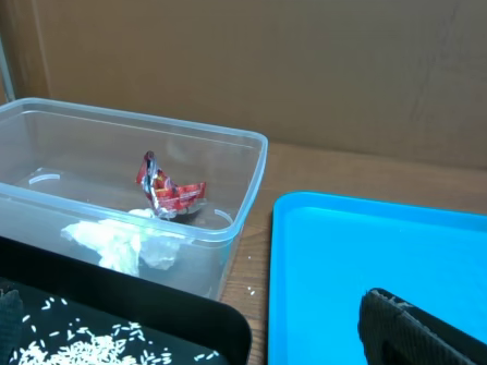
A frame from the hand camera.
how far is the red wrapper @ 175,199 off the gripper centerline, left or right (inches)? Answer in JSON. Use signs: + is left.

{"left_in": 0.6}

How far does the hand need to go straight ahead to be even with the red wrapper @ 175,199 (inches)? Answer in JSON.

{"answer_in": 9.0}

